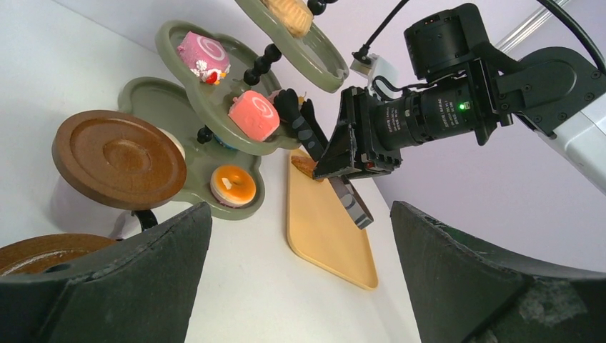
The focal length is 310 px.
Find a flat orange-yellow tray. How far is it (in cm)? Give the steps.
Pixel: (328, 228)
Edge pixels: (286, 184), (366, 290)
Size in pixels = √((366 − 286)² + (290 − 184)²) = 133 px
Real size ≈ 24.8 cm
Distance = focal length × real size / size in pixels = 310 × 24.8 / 133 = 57.8 cm
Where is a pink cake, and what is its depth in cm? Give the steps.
Pixel: (254, 114)
Edge pixels: (236, 97), (272, 133)
Size in pixels = √((272 − 236)² + (133 − 97)²) = 51 px
Real size ≈ 6.0 cm
Distance = focal length × real size / size in pixels = 310 × 6.0 / 51 = 36.5 cm
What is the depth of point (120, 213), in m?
0.271
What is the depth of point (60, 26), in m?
0.465
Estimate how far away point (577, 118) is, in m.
0.262
